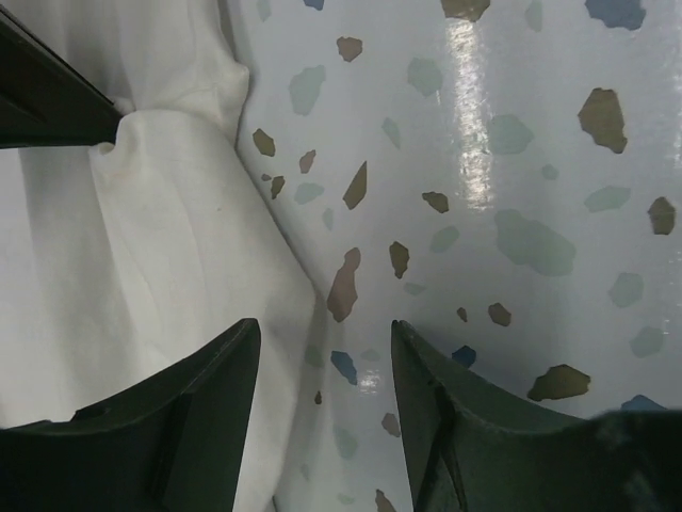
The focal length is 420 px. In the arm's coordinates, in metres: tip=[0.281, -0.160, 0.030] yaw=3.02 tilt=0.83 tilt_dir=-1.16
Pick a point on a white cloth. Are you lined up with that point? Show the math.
White cloth: at (152, 239)
Where the gripper would land if it went straight down: (351, 314)
Offset right in the image ≈ -0.091 m
Offset up in the image ≈ 0.027 m
Image right, in the arm's axes = (cos(yaw), sin(yaw)) = (cos(3.02), sin(3.02)) = (-0.993, 0.121)
Image up, in the arm's axes = (-sin(yaw), cos(yaw)) = (-0.121, -0.993)
Move = offset right · image right + offset up · image up = -0.091 · (-0.993, 0.121) + 0.027 · (-0.121, -0.993) = (0.087, -0.038) m
Target = tip + move = (0.281, -0.160) + (0.087, -0.038) = (0.368, -0.198) m
Distance to move = √(0.087² + (-0.038)²) = 0.095 m
Lined up (within 0.02 m)? 0.095 ≥ 0.02, so no
